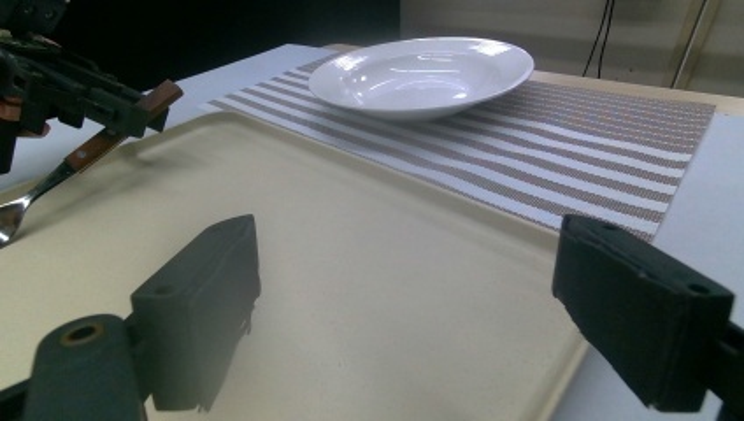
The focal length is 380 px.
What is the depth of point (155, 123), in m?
0.310
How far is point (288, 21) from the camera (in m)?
0.960
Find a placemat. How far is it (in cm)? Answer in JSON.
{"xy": [557, 151], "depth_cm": 27.9}
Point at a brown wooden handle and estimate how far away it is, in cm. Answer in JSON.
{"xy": [157, 100], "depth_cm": 30.2}
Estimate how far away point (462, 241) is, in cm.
21.0
